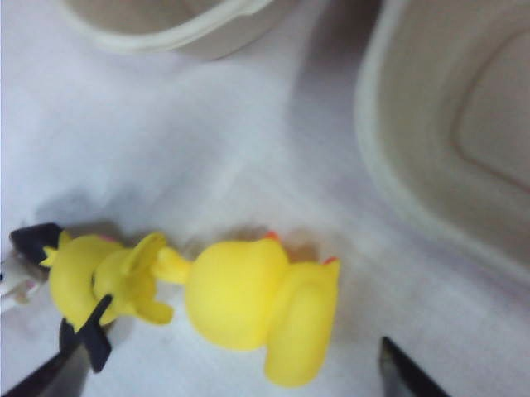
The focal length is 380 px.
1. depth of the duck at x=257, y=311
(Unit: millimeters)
115 mm
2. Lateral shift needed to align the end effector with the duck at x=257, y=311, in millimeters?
5 mm to the right
